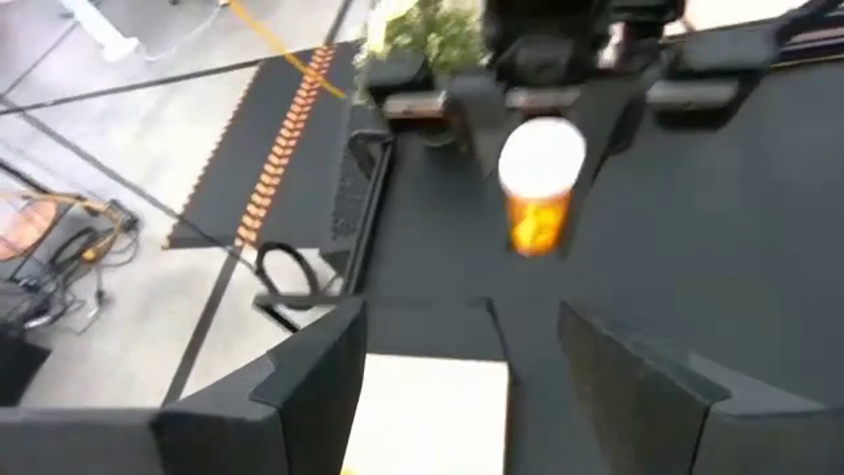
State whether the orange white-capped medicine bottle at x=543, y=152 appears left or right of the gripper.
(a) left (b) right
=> b
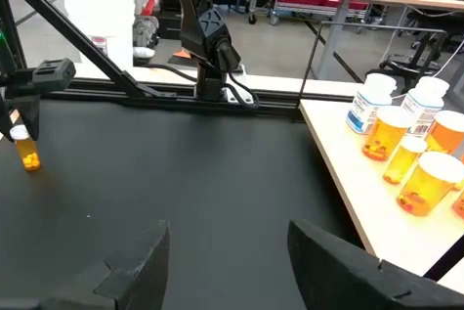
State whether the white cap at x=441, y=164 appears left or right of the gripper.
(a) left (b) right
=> b
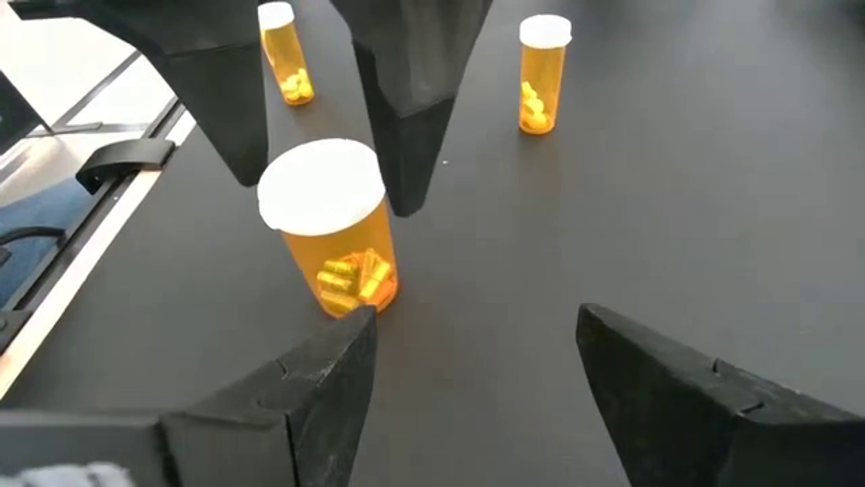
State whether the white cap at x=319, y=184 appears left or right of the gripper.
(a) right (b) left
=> b
